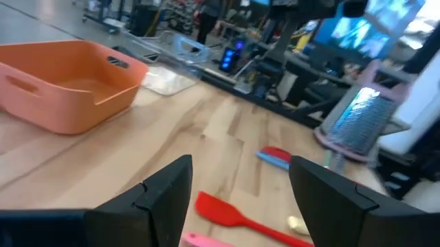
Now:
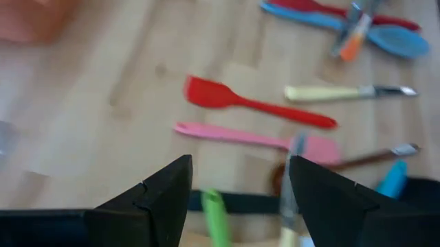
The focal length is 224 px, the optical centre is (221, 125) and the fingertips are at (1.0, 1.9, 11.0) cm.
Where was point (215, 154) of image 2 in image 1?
out of view
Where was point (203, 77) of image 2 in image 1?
[212, 194]
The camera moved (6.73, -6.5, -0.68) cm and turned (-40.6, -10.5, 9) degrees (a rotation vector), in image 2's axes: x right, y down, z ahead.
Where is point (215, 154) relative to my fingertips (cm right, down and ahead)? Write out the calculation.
Match in image 1: out of view, so can't triangulate
Depth: about 26.8 cm
Right of the camera = (x - centre x) * depth / focal length = (215 - 221) * 26.8 / 224 = -0.7 cm
Down from the camera = (y - centre y) * depth / focal length = (154 - 125) * 26.8 / 224 = 3.5 cm
From the fingertips = (right, down, depth) - fingertips = (-0.7, 3.5, 26.8) - (1.0, 1.9, 11.0) = (-1.7, 1.6, 15.8) cm
Between the fingers? no
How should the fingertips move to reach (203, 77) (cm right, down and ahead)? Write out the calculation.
Match in image 1: (212, 194)
Lens distortion: small
Corrected for the turn = (212, 194) rotated by (40.6, 10.5, -9) degrees = (254, 25)
Parallax in y = 25 - 77 = -52 px
Pixels from centre = 25 - 125 = -100 px
Depth = (focal length * move down - pixels from centre * move ahead) / parallax = (224 * (-6.5) - (-100) * (-0.68)) / (-52) = (-1456 - 68) / (-52) = -1524 / (-52) = 29.3 cm
Right of the camera: about -2.5 cm
Down from the camera: about -6.4 cm
From the fingertips = (right, down, depth) - fingertips = (-2.5, -6.4, 29.3) - (1.0, 1.9, 11.0) = (-3.5, -8.3, 18.3) cm
Between the fingers? no
